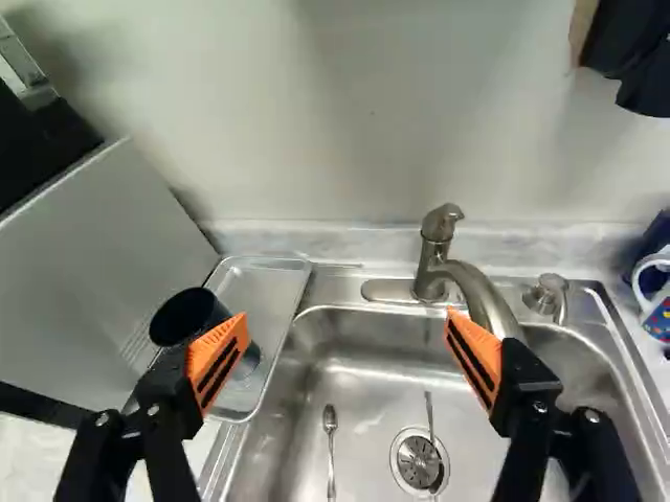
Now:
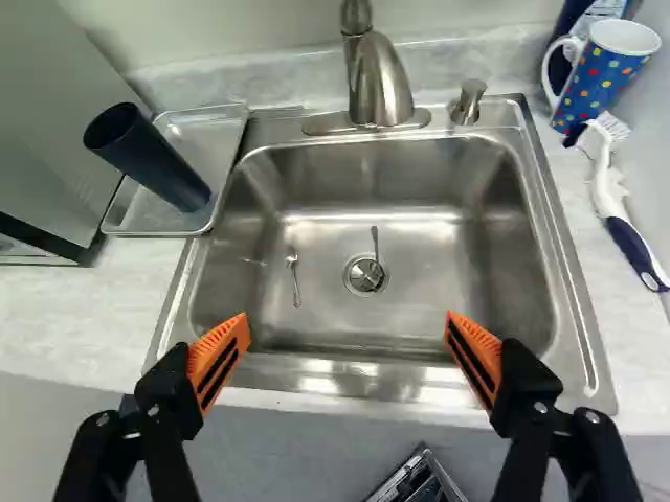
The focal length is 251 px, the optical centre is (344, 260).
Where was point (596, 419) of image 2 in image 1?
on the gripper
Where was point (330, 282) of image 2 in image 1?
[372, 465]
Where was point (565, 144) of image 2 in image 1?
[666, 355]
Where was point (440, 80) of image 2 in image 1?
[507, 260]
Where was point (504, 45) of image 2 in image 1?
[579, 240]
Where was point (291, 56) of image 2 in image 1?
[360, 229]
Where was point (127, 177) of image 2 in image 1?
hidden
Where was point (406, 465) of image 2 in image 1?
out of view
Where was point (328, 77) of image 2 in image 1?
[393, 248]
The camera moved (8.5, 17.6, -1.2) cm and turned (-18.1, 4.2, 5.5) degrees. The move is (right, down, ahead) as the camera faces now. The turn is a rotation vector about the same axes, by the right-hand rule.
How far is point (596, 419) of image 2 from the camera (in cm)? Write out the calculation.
Same point in image 1: it moves with the camera, so can't triangulate
Estimated depth ≈ 9.7 cm
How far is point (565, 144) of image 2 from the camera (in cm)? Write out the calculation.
Same point in image 1: (666, 355)
Lens distortion: too large to triangulate
Estimated depth ≈ 42.2 cm
